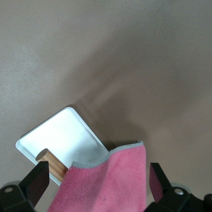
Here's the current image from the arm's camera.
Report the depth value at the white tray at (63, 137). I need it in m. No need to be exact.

0.27 m

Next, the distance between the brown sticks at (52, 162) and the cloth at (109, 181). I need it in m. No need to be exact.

0.08 m

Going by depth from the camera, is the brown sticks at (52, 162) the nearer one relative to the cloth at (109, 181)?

Yes

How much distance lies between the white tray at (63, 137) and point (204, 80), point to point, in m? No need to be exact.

0.25 m

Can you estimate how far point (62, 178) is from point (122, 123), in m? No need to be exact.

0.14 m

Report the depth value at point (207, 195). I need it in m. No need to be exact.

0.10 m

